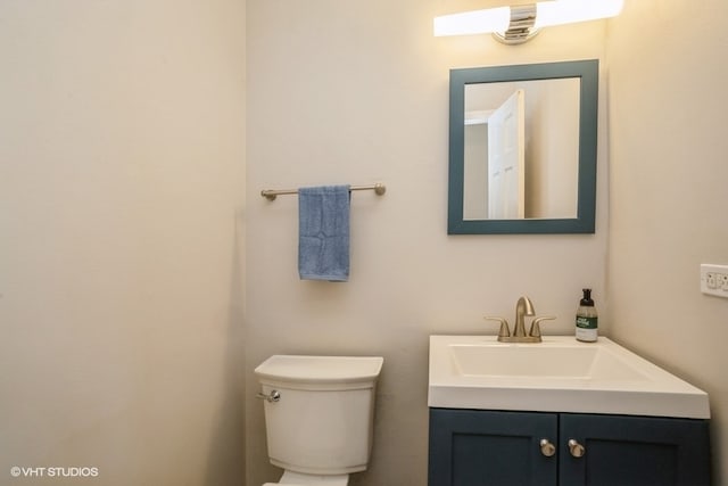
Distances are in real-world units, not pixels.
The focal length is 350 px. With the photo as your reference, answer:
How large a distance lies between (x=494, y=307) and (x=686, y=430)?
2.09 ft

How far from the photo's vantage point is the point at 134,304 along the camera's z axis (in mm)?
945

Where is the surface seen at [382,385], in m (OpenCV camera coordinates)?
(0.08, 0.58, 1.43)

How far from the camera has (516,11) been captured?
1207mm

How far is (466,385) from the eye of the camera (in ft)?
2.82

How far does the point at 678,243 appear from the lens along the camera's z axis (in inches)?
36.9

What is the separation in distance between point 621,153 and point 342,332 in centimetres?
123

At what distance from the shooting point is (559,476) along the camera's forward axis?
2.69 ft

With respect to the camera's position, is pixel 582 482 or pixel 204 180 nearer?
pixel 582 482

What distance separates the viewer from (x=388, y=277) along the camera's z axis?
142 cm

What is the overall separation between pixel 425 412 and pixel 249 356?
782mm

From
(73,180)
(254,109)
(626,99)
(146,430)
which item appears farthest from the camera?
(254,109)

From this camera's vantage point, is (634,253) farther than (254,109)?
No

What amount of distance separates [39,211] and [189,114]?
57cm

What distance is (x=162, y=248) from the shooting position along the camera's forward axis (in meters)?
1.04

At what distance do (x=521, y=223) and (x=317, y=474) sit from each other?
1.18m

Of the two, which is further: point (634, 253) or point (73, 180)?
point (634, 253)

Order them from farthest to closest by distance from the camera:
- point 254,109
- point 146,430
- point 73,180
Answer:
point 254,109, point 146,430, point 73,180

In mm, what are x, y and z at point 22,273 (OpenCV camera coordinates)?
(-692, 62, 704)

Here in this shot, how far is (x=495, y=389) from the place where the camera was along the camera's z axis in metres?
0.85

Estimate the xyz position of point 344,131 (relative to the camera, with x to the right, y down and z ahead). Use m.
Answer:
(-0.08, -0.46, 1.44)

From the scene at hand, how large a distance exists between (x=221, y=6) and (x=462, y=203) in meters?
1.21

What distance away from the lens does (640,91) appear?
1.10 metres
